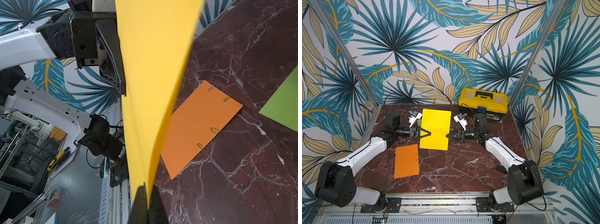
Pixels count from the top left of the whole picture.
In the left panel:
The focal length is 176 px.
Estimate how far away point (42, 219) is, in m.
0.69
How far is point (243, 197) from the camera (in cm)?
27.7
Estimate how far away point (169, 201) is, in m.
0.36
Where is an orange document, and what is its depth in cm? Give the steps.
Position in the image: (195, 127)
Endpoints: (162, 158), (224, 93)
Size in pixels = √((224 - 162)² + (158 - 93)²) = 90 px
Real size ≈ 21.1 cm
Depth = focal length · real size / size in pixels = 176 · 21.1 / 90 = 41.3 cm
